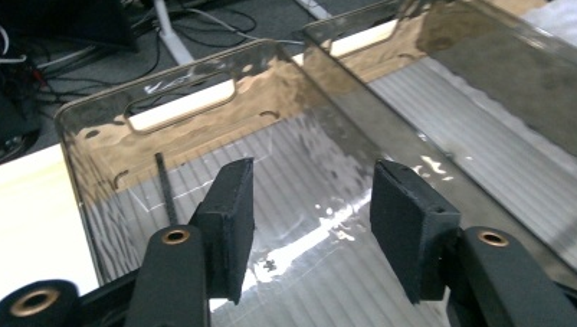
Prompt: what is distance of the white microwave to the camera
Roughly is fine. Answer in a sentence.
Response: There isn't a white microwave in this view.

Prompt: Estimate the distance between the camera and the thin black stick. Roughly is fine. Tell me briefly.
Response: 0.24 m.

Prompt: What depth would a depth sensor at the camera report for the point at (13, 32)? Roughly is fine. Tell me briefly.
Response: Somewhere near 1.33 m.

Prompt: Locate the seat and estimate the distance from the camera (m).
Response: I can't tell, because I don't see any seat.

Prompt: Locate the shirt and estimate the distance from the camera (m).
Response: I don't see the shirt anywhere in the frame.

